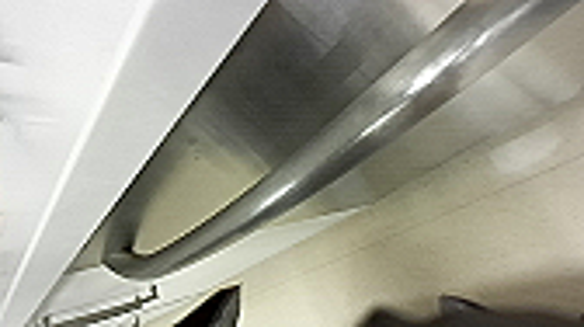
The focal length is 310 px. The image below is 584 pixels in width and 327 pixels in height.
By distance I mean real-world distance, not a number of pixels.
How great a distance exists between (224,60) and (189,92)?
0.03 m

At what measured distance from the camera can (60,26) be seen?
12.9 cm

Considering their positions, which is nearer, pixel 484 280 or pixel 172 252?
pixel 172 252

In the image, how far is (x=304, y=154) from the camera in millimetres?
172

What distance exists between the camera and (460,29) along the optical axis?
0.436 ft

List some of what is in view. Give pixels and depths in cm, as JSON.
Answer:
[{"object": "handle", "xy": [349, 130], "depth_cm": 16.0}]

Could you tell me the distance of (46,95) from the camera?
0.537 ft

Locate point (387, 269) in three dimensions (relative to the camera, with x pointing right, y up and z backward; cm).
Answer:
(28.8, -31.9, -93.1)

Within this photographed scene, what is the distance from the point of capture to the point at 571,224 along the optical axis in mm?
659

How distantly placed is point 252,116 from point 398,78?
92 millimetres

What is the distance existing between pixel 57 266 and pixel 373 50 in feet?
1.01

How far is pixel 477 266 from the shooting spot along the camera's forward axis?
775 mm

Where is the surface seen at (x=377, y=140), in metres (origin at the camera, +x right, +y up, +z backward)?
(0.044, 0.011, -0.161)

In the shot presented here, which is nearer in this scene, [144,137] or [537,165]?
[144,137]

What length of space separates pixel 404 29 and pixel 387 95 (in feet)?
0.18

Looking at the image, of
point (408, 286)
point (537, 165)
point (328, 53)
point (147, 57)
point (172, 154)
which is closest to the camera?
point (147, 57)

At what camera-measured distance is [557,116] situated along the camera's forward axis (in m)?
0.68

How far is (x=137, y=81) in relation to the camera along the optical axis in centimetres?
11.7
